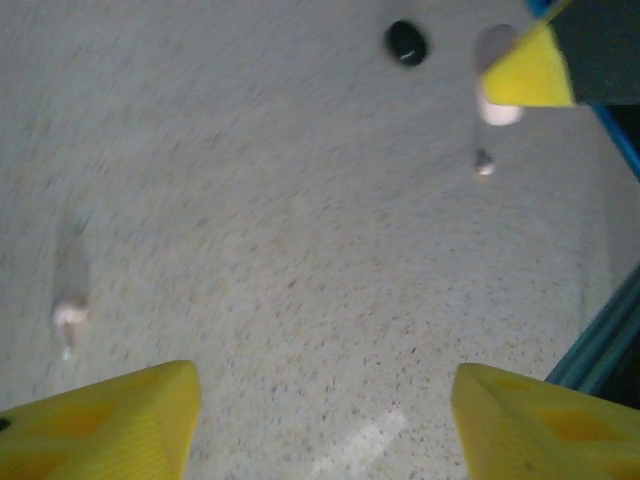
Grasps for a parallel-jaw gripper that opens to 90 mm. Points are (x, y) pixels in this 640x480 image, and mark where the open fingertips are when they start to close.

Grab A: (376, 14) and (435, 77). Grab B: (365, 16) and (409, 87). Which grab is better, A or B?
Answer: A

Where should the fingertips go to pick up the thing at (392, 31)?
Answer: [[379, 24], [428, 71]]

